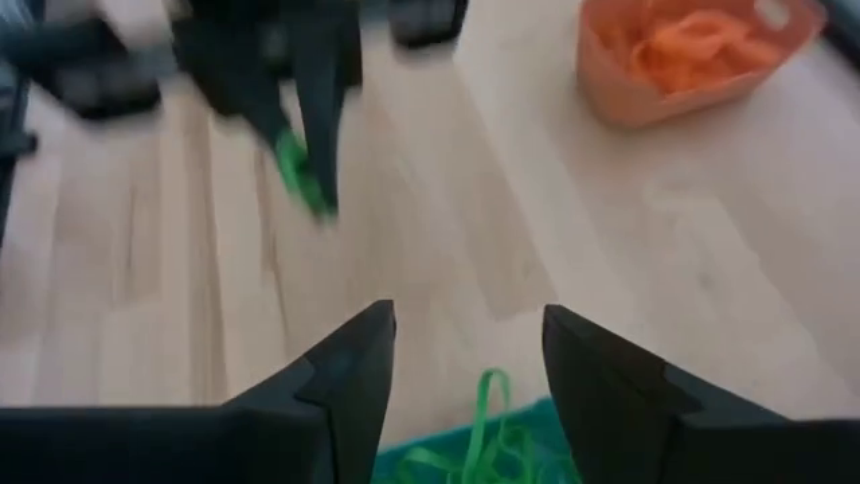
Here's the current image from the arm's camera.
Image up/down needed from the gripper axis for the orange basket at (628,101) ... up
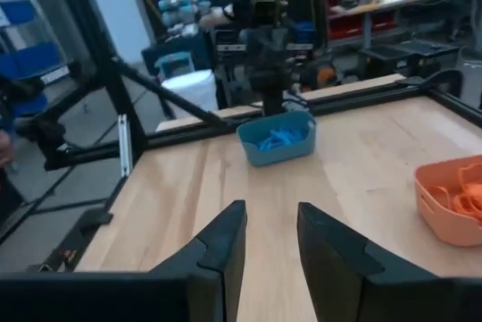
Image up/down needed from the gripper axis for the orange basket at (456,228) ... down
